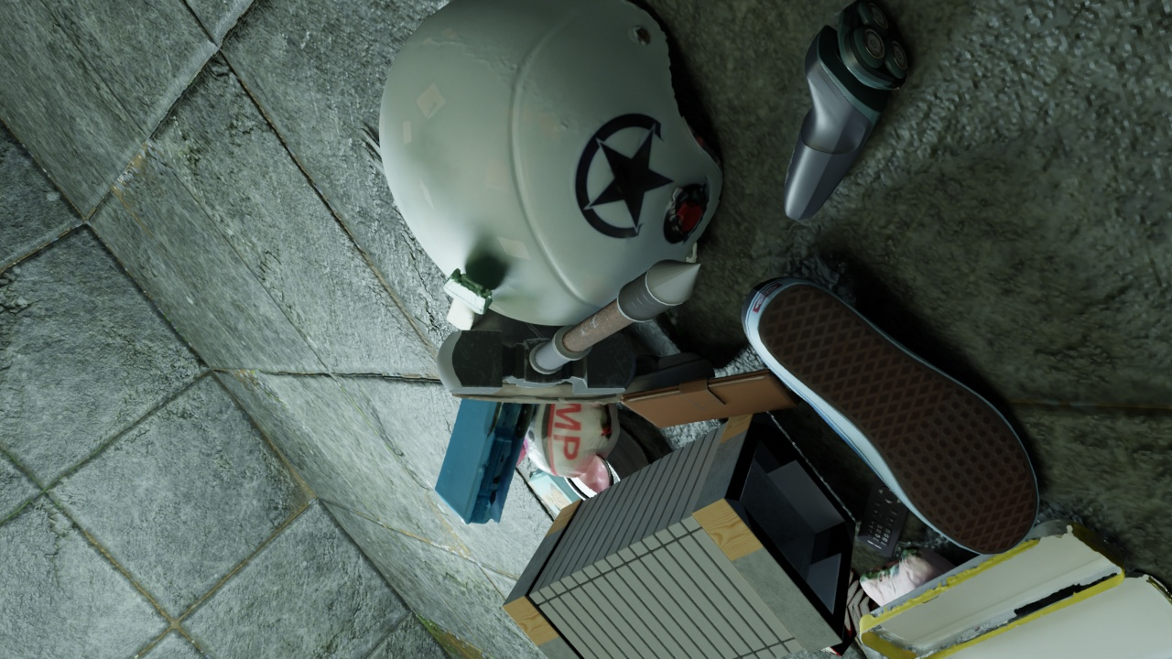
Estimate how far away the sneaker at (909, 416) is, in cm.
57.4
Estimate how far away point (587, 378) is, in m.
0.69
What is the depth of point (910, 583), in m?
0.66
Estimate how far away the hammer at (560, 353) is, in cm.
51.8
